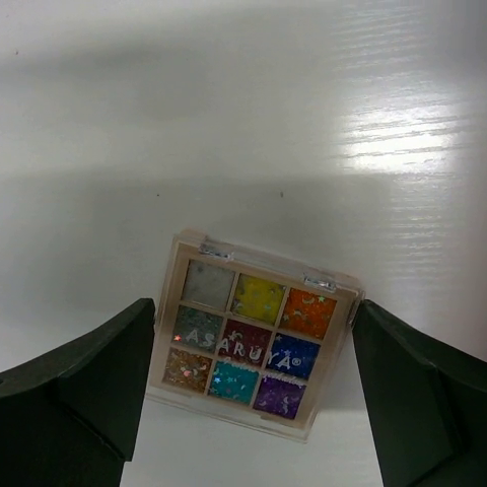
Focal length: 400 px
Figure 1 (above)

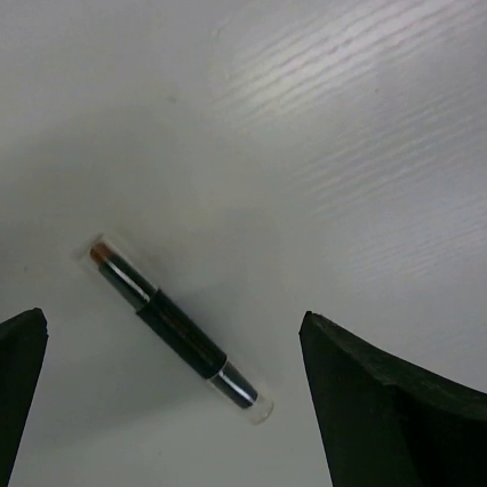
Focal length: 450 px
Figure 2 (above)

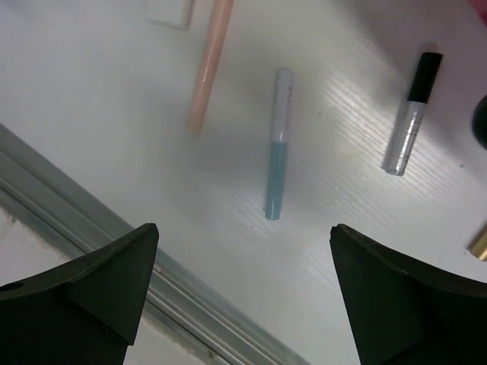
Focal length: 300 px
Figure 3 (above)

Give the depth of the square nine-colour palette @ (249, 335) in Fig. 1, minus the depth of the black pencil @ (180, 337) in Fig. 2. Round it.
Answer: -7 cm.
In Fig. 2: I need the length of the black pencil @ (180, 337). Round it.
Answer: 11 cm.
